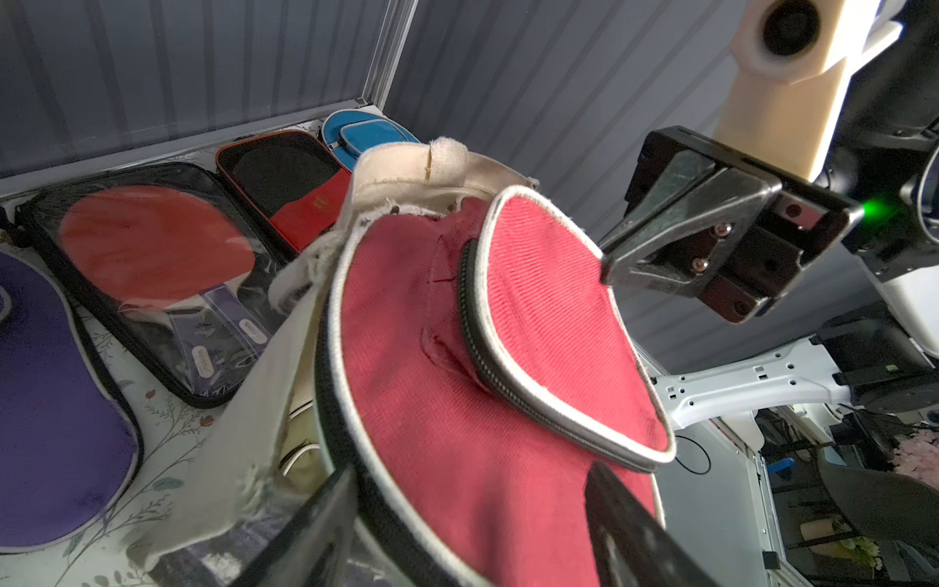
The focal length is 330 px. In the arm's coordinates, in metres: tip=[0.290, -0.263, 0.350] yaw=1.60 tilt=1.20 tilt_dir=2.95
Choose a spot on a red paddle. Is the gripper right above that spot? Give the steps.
Red paddle: at (153, 244)
Spot straight below the gripper: (308, 545)
Offset right in the picture ≈ -0.233 m
Offset up in the picture ≈ 0.245 m
Picture right, in the arm's axes = (cos(yaw), sin(yaw)) = (cos(1.60), sin(1.60)) = (-0.029, 1.000)
Picture up, in the arm's axes = (-sin(yaw), cos(yaw)) = (-1.000, -0.029)
Move = offset right * picture right + offset up * picture up = -0.233 * (-0.029, 1.000) + 0.245 * (-1.000, -0.029) = (-0.238, -0.240) m
New position = tip + move = (0.290, -0.263) + (-0.238, -0.240) = (0.052, -0.503) m
Length of the move = sqrt((-0.238)^2 + (-0.240)^2) = 0.338 m
Lined up (within 0.02 m)? 0.338 >= 0.02, so no
